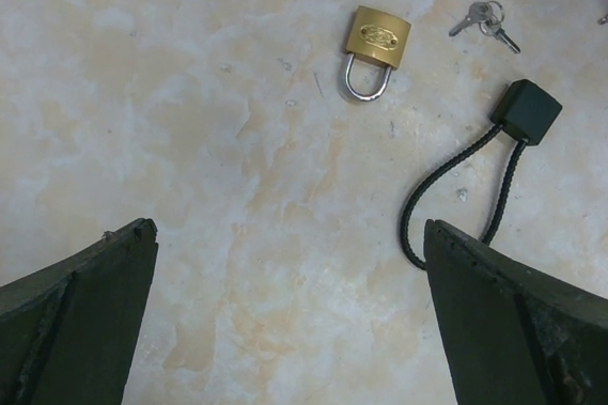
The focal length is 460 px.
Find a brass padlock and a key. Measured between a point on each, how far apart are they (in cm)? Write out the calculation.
Brass padlock: at (376, 40), depth: about 29.3 cm
Key: at (480, 8), depth: about 31.2 cm
Offset in the image plane: about 7.9 cm
Depth offset = 31.2 - 29.3 = 1.9 cm
Total distance = sqrt(offset in the image plane^2 + depth offset^2) = sqrt(7.9^2 + 1.9^2) = 8.1 cm
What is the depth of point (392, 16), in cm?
29.5
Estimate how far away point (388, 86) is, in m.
0.306
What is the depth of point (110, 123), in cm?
28.8
